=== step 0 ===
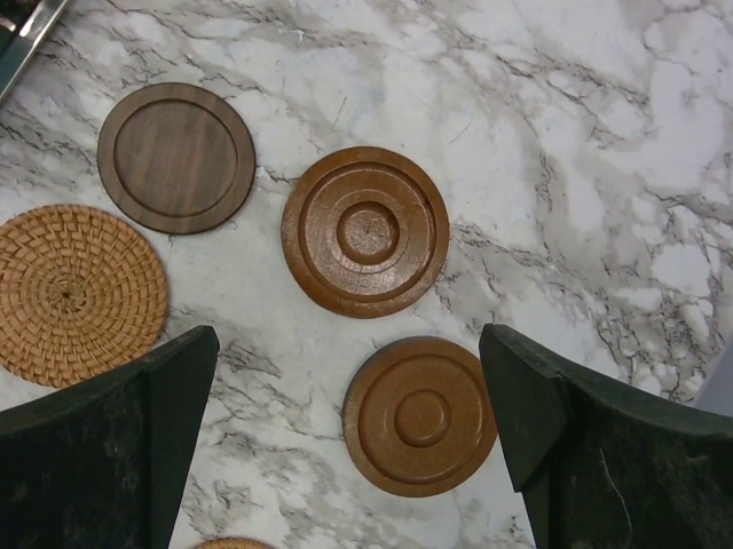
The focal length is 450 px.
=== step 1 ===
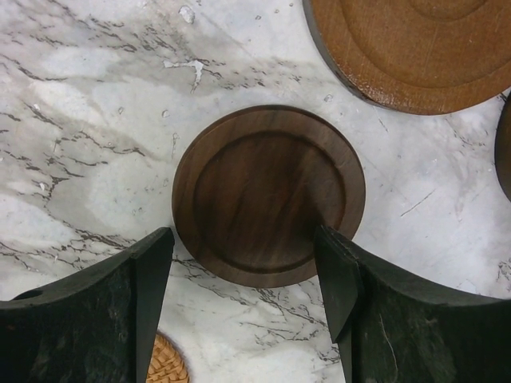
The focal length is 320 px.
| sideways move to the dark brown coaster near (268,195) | 12 mm right |
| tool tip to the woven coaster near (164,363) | 92 mm |
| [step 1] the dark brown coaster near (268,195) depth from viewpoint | 144 mm |
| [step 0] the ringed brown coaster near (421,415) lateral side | right |
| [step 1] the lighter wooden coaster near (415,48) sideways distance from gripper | 70 mm right |
